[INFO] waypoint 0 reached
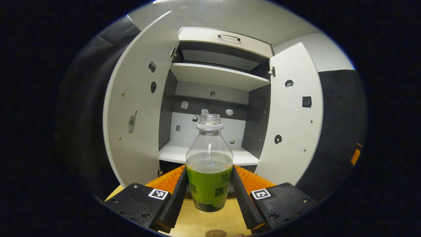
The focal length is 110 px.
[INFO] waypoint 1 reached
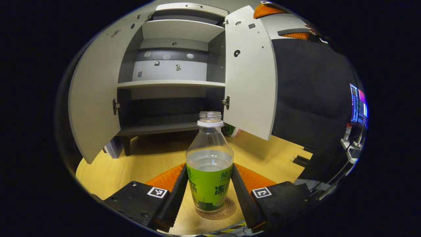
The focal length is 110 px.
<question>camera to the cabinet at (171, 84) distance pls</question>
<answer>Close to 0.364 m.</answer>
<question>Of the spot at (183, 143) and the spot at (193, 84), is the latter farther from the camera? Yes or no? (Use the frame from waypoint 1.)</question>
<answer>no</answer>
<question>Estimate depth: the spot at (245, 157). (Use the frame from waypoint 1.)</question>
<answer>Depth: 0.388 m.</answer>
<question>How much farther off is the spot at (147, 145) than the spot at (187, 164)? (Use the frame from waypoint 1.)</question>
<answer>Depth difference is 0.320 m.</answer>
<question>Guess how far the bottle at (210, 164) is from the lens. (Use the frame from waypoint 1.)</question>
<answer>0.104 m.</answer>
